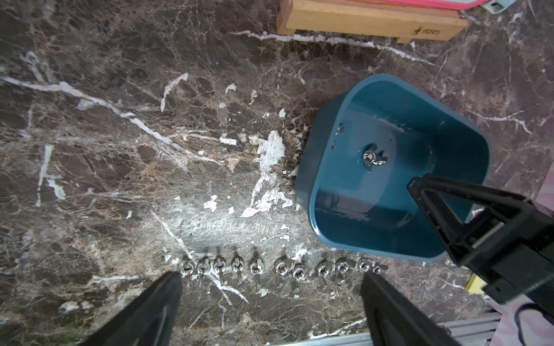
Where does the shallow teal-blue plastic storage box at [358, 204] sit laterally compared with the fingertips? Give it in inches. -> right 5.0
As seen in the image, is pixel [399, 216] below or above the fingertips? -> above
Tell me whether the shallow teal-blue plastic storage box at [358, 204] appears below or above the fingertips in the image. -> above
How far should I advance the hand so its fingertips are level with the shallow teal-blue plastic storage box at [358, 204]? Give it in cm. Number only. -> 16.7
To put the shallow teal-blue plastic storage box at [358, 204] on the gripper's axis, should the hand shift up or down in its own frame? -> down
